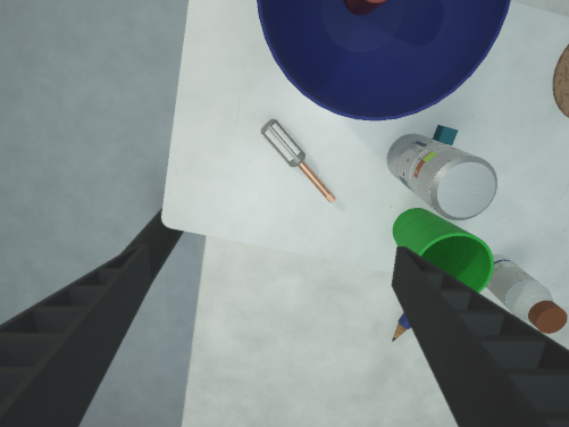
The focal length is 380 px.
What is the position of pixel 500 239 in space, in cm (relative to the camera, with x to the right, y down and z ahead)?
(26.0, 3.1, 45.6)

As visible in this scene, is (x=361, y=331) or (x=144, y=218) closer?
(x=361, y=331)

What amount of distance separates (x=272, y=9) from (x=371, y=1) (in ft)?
0.28

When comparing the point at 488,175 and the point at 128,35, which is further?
the point at 128,35

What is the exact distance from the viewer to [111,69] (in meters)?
1.00

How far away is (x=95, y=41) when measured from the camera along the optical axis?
0.97 meters

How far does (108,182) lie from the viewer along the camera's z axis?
3.602 ft

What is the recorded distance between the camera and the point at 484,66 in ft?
1.28

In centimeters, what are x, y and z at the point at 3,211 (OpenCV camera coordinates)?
(-83.6, -0.5, 112.2)

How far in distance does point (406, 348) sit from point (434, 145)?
29.7 cm

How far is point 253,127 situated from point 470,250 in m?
0.26

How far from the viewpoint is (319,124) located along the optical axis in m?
0.41

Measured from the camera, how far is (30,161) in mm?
1074

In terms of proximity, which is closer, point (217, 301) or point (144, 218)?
point (217, 301)

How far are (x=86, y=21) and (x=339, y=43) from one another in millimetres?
865

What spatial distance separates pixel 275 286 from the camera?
1.554 feet

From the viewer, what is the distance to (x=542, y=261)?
1.535ft
